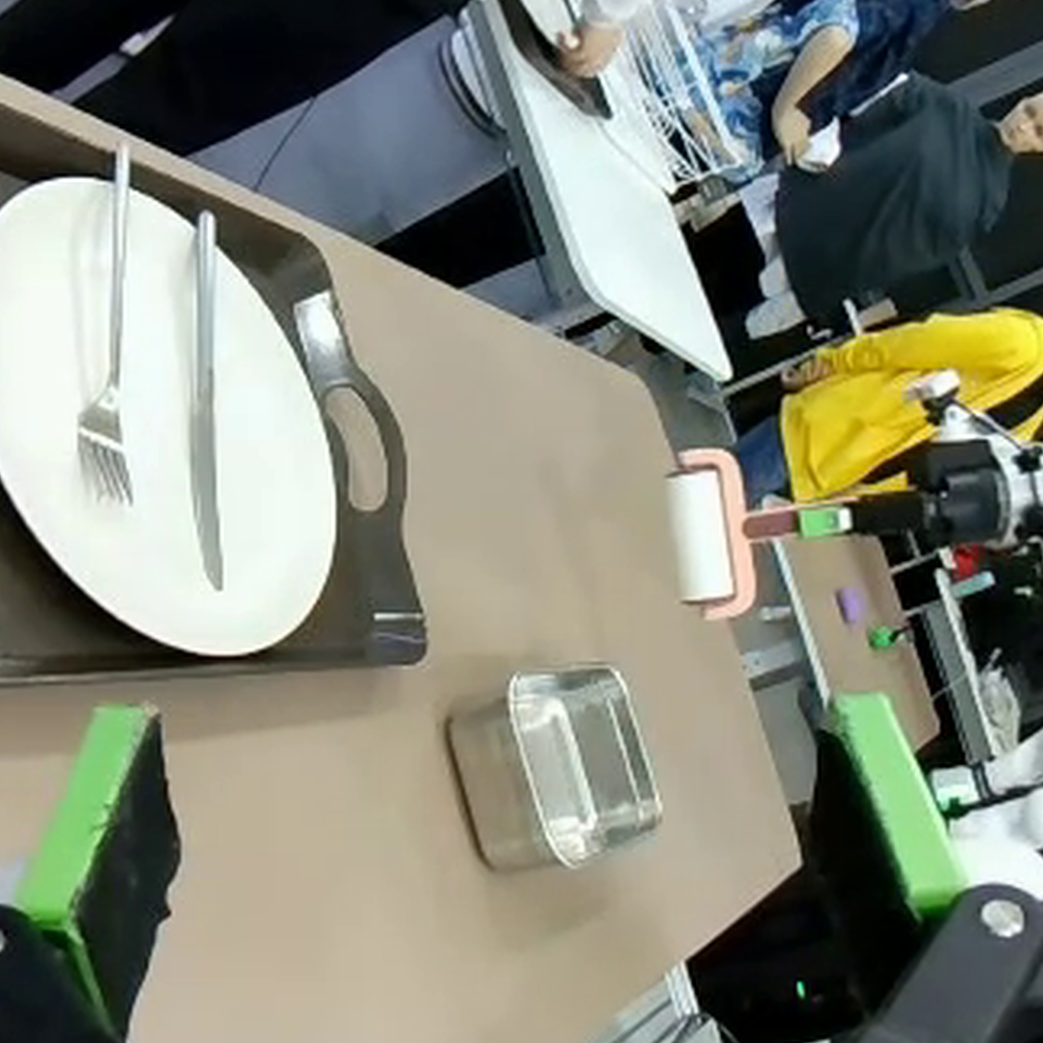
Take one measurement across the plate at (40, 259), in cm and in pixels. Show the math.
Actual size ≈ 25.1 cm
Edges: (22, 195), (277, 641)
Size in the image = √((277 − 22)² + (641 − 195)²) = 514 px
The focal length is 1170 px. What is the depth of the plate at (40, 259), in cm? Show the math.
Distance from the camera = focal length × actual size ÷ size in the image = 1170 × 25.1 ÷ 514 = 57.1 cm
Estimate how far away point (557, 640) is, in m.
0.89
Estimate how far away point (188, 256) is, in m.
0.63
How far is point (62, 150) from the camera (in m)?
0.56
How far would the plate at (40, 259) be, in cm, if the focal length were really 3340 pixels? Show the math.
Distance from the camera = focal length × actual size ÷ size in the image = 3340 × 25.1 ÷ 514 = 163.1 cm
